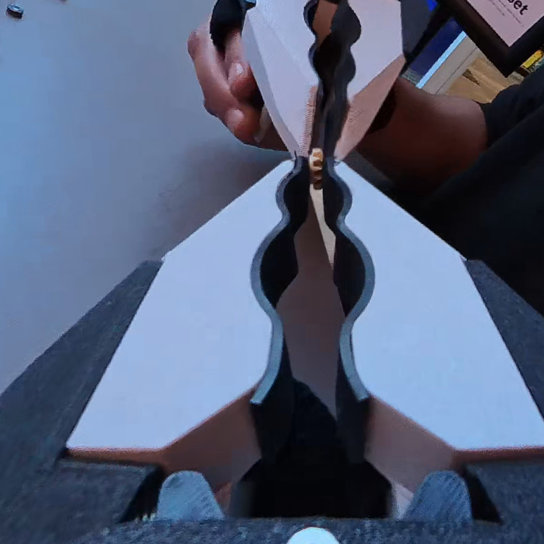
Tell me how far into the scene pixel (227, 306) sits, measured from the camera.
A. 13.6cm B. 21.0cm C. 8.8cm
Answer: C
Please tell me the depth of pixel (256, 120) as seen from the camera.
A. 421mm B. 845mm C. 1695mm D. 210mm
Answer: D
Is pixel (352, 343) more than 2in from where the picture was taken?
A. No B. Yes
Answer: B
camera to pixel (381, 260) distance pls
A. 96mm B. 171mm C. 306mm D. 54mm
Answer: A
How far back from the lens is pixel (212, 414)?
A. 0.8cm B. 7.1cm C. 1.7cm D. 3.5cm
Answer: B
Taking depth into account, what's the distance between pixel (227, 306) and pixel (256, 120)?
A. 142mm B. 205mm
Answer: A
